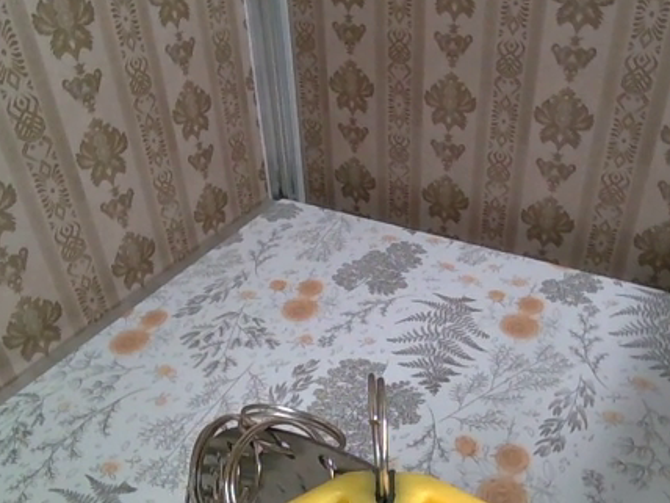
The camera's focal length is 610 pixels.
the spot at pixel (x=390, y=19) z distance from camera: 75.3 cm.
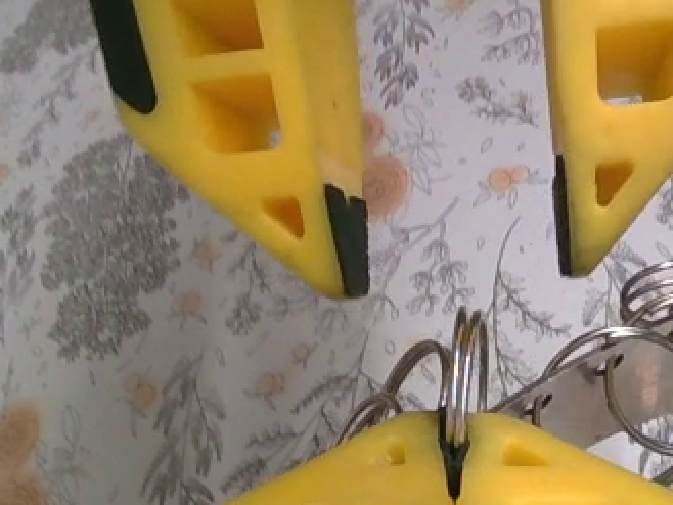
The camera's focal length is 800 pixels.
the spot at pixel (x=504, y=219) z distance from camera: 36.1 cm.
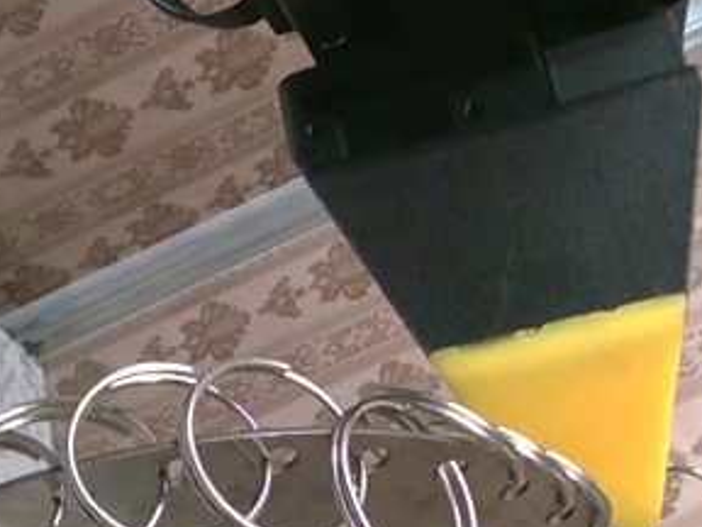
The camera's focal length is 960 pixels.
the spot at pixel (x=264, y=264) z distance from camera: 91.6 cm.
